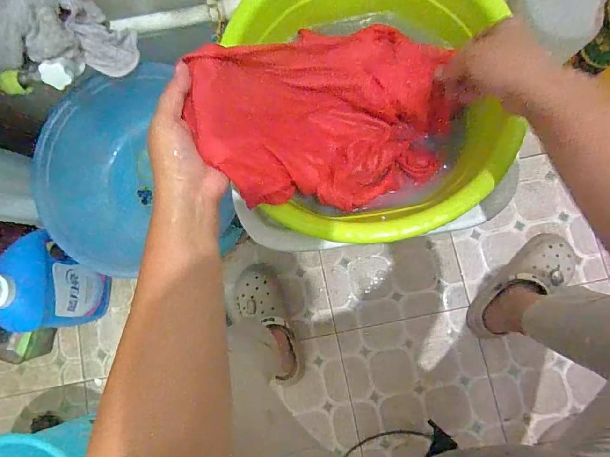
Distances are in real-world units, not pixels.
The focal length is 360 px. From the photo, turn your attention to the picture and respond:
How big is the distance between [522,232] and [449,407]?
0.412 metres

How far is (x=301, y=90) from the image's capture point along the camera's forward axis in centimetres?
39.7

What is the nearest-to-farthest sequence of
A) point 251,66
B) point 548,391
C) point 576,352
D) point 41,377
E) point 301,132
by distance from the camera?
point 251,66 → point 301,132 → point 576,352 → point 548,391 → point 41,377

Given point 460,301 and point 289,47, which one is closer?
point 289,47

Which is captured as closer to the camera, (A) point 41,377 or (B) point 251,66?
(B) point 251,66

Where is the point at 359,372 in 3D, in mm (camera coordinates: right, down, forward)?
(120, 319, 804)

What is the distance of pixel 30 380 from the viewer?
0.852 meters

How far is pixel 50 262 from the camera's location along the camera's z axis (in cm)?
67.3

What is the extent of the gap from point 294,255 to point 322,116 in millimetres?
458

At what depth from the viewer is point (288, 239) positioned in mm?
431

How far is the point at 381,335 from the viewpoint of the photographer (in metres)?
0.810

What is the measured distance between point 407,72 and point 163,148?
276mm

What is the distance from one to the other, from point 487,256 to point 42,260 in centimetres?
89.6

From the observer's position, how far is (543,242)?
2.524 ft

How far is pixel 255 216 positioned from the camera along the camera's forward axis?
0.425 m

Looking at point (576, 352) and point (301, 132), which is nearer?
point (301, 132)

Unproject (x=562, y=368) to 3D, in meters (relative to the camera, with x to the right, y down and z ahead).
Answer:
(0.553, 0.303, 0.787)

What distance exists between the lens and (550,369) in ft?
2.563

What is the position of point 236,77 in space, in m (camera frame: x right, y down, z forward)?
(-0.067, -0.148, 0.352)

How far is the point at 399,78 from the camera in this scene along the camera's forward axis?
1.339 ft

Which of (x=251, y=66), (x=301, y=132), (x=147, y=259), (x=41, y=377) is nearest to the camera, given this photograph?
(x=147, y=259)

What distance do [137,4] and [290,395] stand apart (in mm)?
782

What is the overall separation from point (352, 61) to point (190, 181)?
22.7cm
